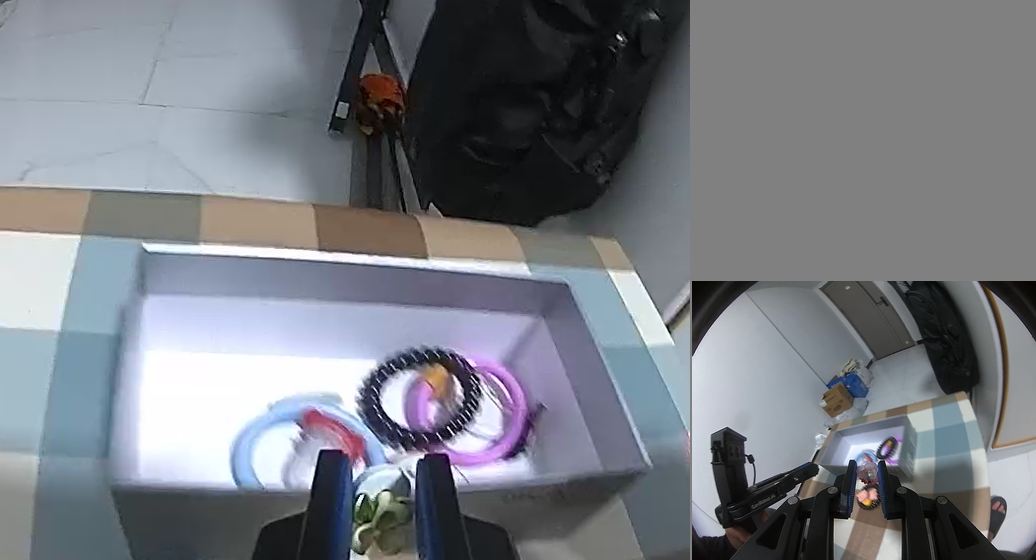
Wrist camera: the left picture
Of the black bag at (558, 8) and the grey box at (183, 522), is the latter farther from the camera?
No
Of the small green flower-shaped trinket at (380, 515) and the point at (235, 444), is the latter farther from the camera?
Yes
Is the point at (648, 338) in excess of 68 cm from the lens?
No
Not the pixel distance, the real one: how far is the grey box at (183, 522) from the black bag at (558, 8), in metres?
Roughly 0.439 m.
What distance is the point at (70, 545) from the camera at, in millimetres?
About 186 mm from the camera.
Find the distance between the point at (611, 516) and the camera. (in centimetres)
It's about 24.2 cm away.
